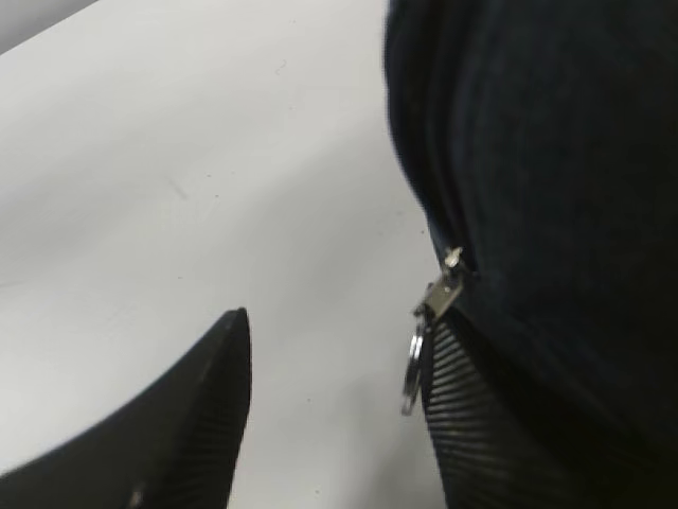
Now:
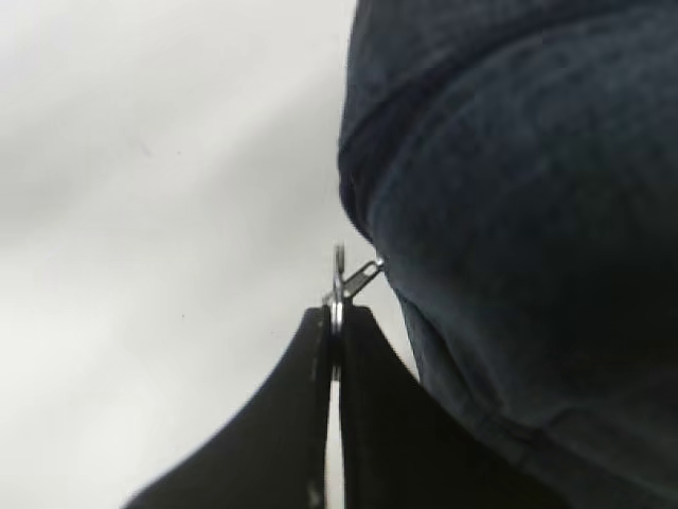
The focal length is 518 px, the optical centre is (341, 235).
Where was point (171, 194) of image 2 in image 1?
[191, 234]
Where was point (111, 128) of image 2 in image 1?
[138, 170]
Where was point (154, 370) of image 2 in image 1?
hidden
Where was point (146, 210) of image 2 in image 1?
[162, 252]
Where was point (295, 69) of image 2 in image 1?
[336, 104]
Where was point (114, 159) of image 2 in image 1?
[136, 200]
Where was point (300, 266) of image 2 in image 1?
[333, 315]
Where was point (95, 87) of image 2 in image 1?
[128, 131]
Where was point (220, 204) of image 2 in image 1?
[245, 244]
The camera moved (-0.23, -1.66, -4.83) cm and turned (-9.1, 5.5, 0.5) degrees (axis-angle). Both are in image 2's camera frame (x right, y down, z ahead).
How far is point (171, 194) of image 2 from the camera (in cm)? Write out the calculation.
Match in image 1: (191, 234)
Lens distortion: small
With the camera's turn undone = (191, 234) rotated by (9.1, -5.5, -0.5) degrees = (133, 151)
Shift in y = 151 - 194 = -43 px
Pixels from centre = 151 - 235 = -84 px
Depth = (focal length * move down - pixels from centre * move ahead) / shift = (518 * (-1.66) - (-84) * (-4.83)) / (-43) = (-859.88 - 405.72) / (-43) = -1265.6 / (-43) = 29.4 cm
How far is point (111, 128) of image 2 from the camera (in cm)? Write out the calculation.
Match in image 1: (138, 170)
Lens distortion: small
With the camera's turn undone = (138, 170) rotated by (9.1, -5.5, -0.5) degrees = (69, 81)
Shift in y = 81 - 128 = -47 px
Pixels from centre = 81 - 235 = -154 px
Depth = (focal length * move down - pixels from centre * move ahead) / shift = (518 * (-1.66) - (-154) * (-4.83)) / (-47) = (-859.88 - 743.82) / (-47) = -1603.7 / (-47) = 34.1 cm
